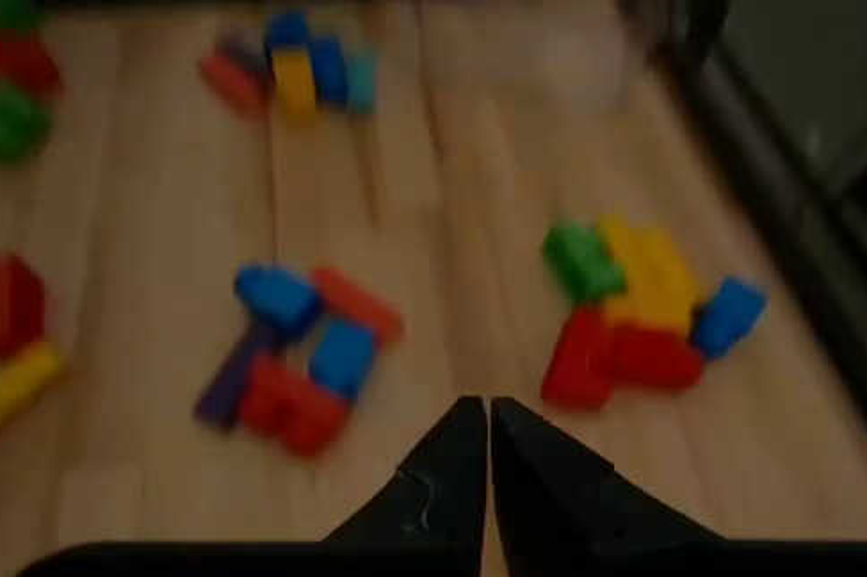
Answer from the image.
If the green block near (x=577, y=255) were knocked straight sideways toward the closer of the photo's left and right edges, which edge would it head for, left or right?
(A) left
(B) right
B
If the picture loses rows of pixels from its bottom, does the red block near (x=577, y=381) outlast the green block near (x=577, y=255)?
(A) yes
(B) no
B
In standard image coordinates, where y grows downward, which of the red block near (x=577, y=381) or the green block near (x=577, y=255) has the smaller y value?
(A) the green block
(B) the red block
A
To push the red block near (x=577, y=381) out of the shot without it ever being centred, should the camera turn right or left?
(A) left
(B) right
A
